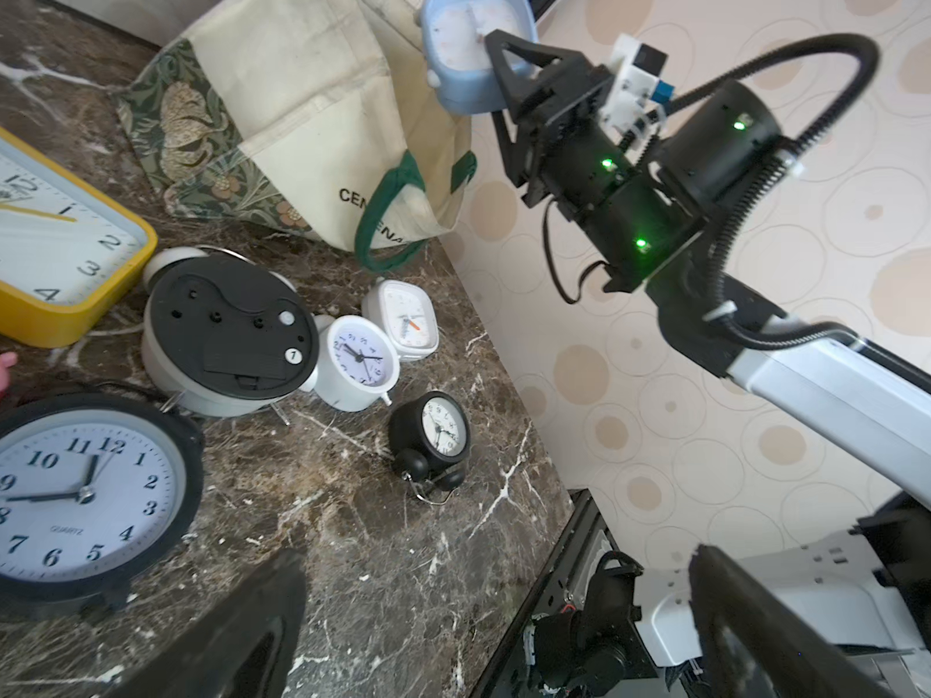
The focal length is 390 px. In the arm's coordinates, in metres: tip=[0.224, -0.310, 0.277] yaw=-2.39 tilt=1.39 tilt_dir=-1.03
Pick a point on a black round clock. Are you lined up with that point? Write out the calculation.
Black round clock: at (73, 481)
Going straight down, the gripper lands: below the picture
Gap right in the picture ~ -0.085 m
Gap up in the picture ~ 0.077 m
Picture right, in the arm's axes = (cos(yaw), sin(yaw)) = (cos(-2.39), sin(-2.39)) = (-0.731, -0.683)
Picture up, in the arm's axes = (-sin(yaw), cos(yaw)) = (0.683, -0.731)
Move = gap right * picture right + gap up * picture up = -0.085 * (-0.731, -0.683) + 0.077 * (0.683, -0.731) = (0.115, 0.002) m
Goal = tip + move = (0.224, -0.310) + (0.115, 0.002) = (0.339, -0.308) m
Distance to move = sqrt(0.115**2 + 0.002**2) = 0.115 m
Lined up (within 0.02 m)? 0.115 >= 0.02, so no
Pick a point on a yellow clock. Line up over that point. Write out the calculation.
Yellow clock: at (45, 250)
Going straight down, the gripper lands: below the picture
Gap right in the picture ~ -0.175 m
Gap up in the picture ~ 0.188 m
Picture right, in the arm's axes = (cos(yaw), sin(yaw)) = (cos(-2.39), sin(-2.39)) = (-0.731, -0.683)
Picture up, in the arm's axes = (-sin(yaw), cos(yaw)) = (0.683, -0.731)
Move = gap right * picture right + gap up * picture up = -0.175 * (-0.731, -0.683) + 0.188 * (0.683, -0.731) = (0.256, -0.018) m
Goal = tip + move = (0.224, -0.310) + (0.256, -0.018) = (0.480, -0.328) m
Distance to move = sqrt(0.256**2 + (-0.018)**2) = 0.257 m
Lined up before moving (within 0.02 m)? 0.257 >= 0.02, so no
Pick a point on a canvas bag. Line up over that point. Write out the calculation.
Canvas bag: at (286, 122)
Going straight down, the gripper lands: below the picture
Gap right in the picture ~ -0.127 m
Gap up in the picture ~ 0.340 m
Picture right, in the arm's axes = (cos(yaw), sin(yaw)) = (cos(-2.39), sin(-2.39)) = (-0.731, -0.683)
Picture up, in the arm's axes = (-sin(yaw), cos(yaw)) = (0.683, -0.731)
Move = gap right * picture right + gap up * picture up = -0.127 * (-0.731, -0.683) + 0.340 * (0.683, -0.731) = (0.325, -0.162) m
Goal = tip + move = (0.224, -0.310) + (0.325, -0.162) = (0.549, -0.472) m
Distance to move = sqrt(0.325**2 + (-0.162)**2) = 0.363 m
Lined up before moving (within 0.02 m)? 0.363 >= 0.02, so no
